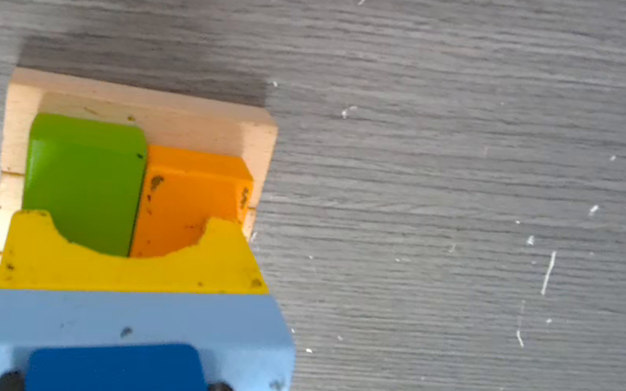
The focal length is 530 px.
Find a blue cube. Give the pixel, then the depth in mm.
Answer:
(115,377), 84 mm

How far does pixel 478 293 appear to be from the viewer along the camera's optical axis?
0.222m

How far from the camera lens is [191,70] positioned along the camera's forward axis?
14.9 cm

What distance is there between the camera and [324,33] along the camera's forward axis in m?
0.158

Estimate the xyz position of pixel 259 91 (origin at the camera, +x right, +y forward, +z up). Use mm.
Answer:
(-16, 160, 29)

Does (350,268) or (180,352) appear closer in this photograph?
(180,352)

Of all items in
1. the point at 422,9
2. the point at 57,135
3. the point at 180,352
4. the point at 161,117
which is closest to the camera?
the point at 180,352

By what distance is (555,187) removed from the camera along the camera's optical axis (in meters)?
0.210

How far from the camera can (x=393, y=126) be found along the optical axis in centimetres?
18.0

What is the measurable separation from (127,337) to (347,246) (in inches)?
4.34

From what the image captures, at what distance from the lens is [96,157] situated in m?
0.121

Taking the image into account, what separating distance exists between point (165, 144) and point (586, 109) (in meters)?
0.133

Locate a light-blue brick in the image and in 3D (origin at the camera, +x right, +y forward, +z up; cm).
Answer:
(127,323), at (-3.4, 9.7, -2.2)

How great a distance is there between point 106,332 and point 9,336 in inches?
0.67

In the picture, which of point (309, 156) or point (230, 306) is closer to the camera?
point (230, 306)

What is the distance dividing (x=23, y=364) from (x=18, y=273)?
2.1cm

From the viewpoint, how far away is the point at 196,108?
146 millimetres

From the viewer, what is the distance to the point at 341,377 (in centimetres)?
22.3

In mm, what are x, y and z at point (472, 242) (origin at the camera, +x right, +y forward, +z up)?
(49, 211, -13)
